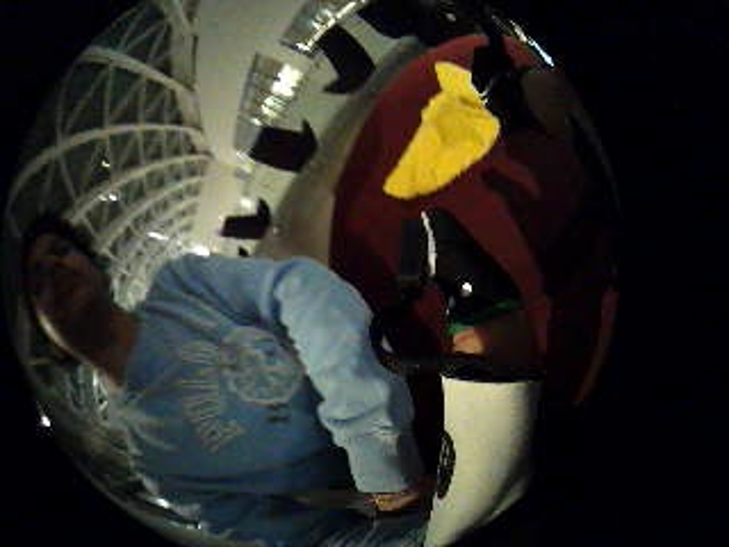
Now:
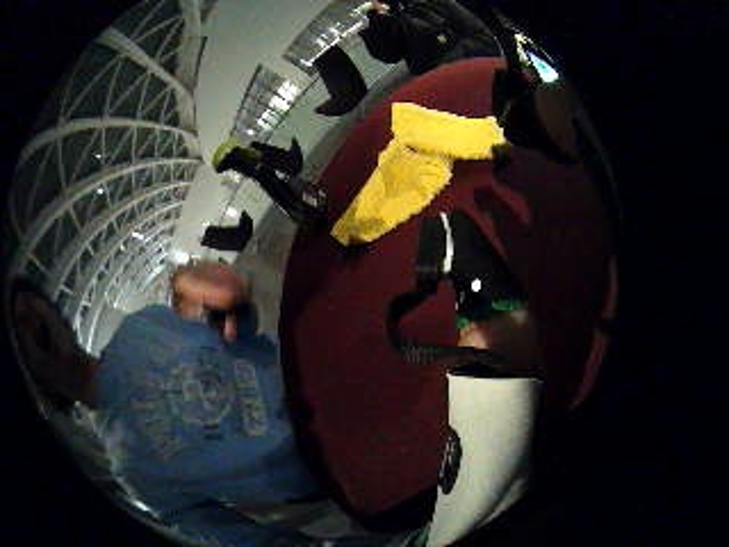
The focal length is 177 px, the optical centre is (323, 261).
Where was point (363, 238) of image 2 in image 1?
[420, 191]
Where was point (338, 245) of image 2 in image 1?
[394, 200]
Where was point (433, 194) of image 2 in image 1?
[488, 143]
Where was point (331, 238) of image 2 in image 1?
[384, 194]
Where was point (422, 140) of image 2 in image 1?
[471, 92]
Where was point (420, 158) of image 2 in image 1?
[471, 110]
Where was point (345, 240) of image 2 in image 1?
[402, 193]
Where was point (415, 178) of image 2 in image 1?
[468, 129]
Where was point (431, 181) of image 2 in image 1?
[484, 131]
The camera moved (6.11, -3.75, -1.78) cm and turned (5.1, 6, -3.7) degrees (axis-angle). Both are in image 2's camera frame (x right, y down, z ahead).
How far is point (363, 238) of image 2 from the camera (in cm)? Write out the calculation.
Same point in image 1: (420, 191)
Lens distortion: too large to triangulate
Estimated depth ≈ 24.0 cm
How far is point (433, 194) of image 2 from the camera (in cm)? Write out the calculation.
Same point in image 1: (488, 143)
Lens distortion: too large to triangulate
Estimated depth ≈ 18.2 cm
